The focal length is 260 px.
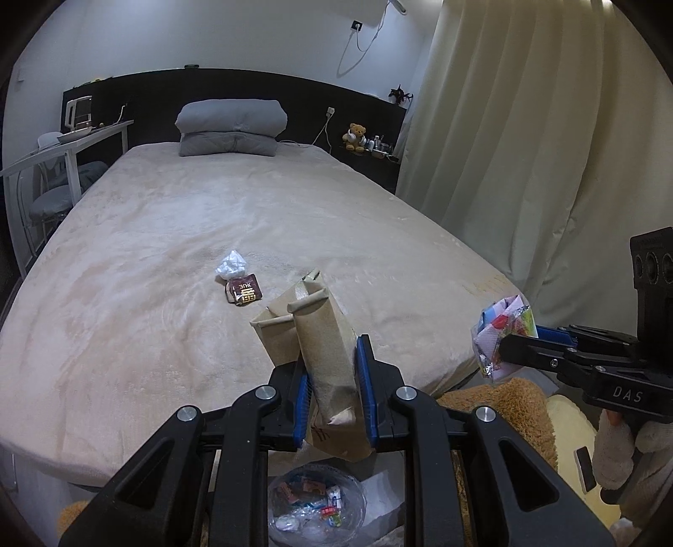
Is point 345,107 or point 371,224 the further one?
point 345,107

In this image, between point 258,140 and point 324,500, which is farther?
point 258,140

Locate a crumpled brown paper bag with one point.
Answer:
(316,337)

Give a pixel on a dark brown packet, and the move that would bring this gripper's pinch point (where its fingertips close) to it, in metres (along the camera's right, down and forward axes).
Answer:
(244, 293), offset (-0.163, -0.014, 0.303)

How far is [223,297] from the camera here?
431 millimetres

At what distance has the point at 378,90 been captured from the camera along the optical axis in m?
1.897

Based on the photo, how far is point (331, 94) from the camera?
1712 millimetres

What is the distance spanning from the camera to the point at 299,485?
0.546 m

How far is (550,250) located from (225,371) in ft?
4.586

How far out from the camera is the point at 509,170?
1.109 m

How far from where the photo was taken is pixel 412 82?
6.359ft

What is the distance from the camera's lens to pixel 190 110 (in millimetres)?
1070

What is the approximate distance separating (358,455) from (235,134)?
1606mm

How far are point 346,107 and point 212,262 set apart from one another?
6.517 feet

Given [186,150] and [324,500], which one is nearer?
[324,500]

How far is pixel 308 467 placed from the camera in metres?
0.520

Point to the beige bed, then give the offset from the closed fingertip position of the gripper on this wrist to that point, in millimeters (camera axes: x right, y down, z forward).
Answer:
(147, 253), offset (-413, -96, 321)

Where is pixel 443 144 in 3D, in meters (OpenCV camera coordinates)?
(0.828, -1.074, 1.720)

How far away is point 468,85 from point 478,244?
1.225 metres

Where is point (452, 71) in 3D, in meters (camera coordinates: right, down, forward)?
(0.882, -1.620, 1.367)

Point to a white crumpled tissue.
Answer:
[230, 265]
